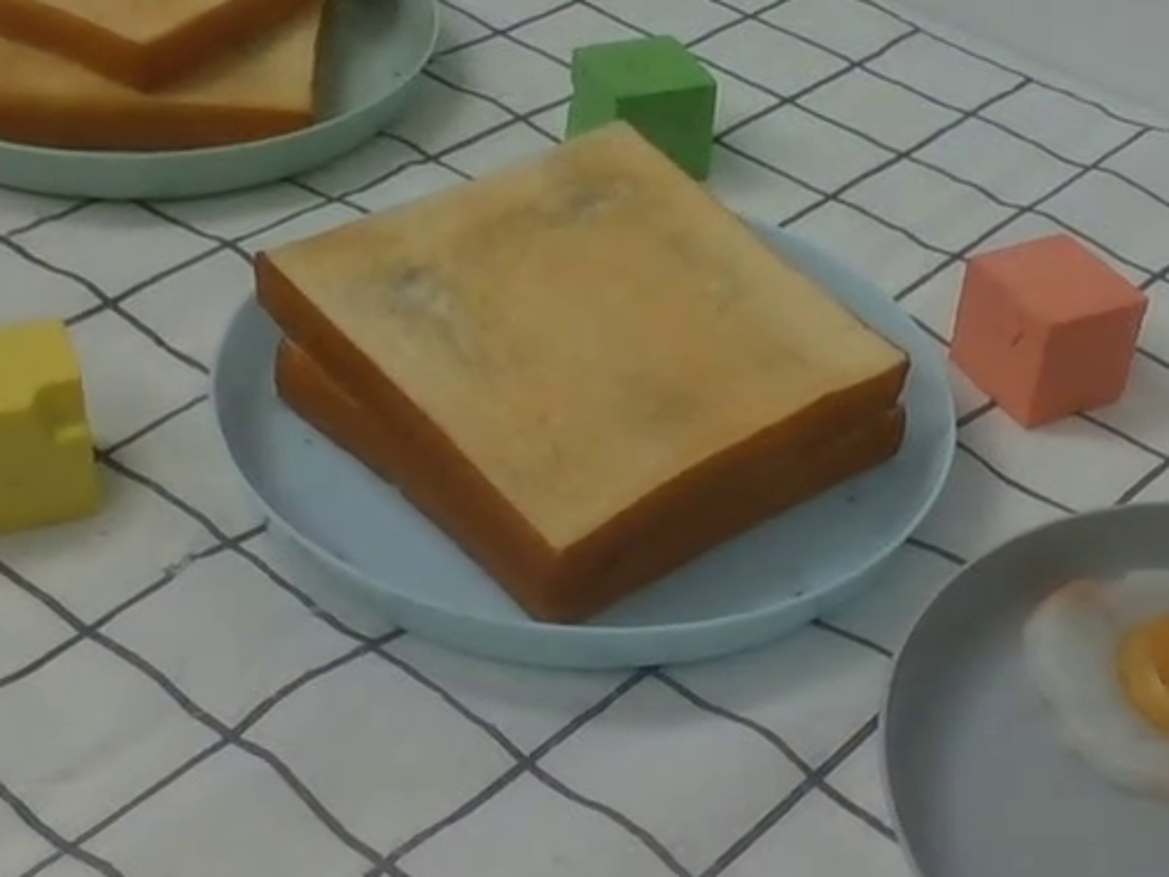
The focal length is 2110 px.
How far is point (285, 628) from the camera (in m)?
0.475
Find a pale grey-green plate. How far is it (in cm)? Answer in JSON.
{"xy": [383, 38], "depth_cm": 70.2}
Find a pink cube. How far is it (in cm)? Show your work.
Position in the image: (1046, 330)
Edges: (1023, 422), (1068, 236)
Span in pixels = sqrt((1068 - 1023)**2 + (422 - 236)**2) = 191 px
Real span ~ 5.4 cm
Distance from the camera = focal length * real span / span in pixels = 2110 * 5.4 / 191 = 59.7 cm
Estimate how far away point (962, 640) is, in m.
0.480
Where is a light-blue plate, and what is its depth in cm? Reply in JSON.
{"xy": [787, 567], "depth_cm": 50.7}
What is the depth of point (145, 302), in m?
0.576
